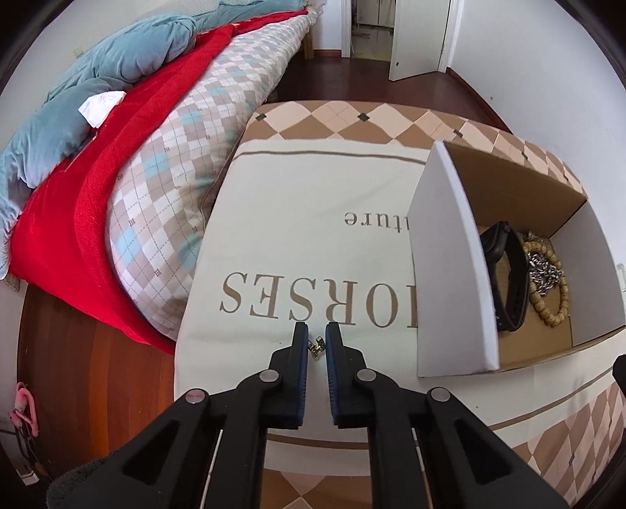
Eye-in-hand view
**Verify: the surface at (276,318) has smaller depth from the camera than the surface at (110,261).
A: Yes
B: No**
A

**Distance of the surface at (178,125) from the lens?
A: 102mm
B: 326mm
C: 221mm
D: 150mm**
C

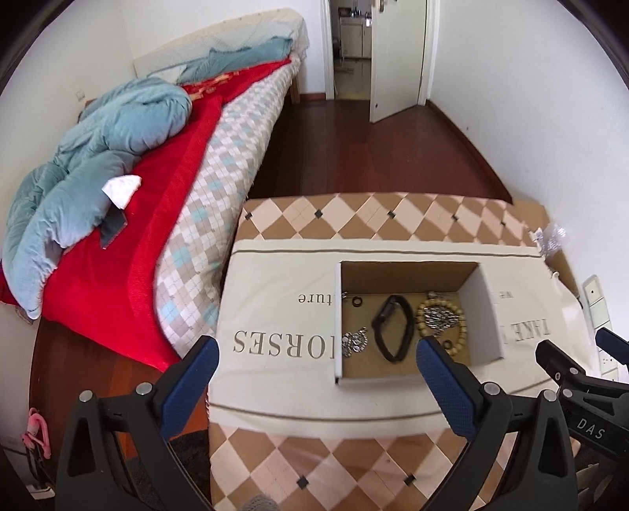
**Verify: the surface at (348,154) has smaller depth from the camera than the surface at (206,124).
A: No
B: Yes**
A

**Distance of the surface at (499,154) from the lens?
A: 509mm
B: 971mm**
B

